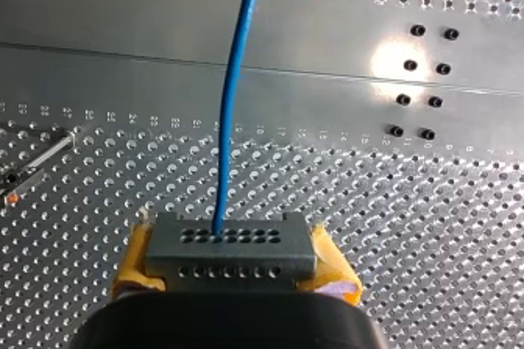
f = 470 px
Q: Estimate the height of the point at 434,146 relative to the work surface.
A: 0.000 m.
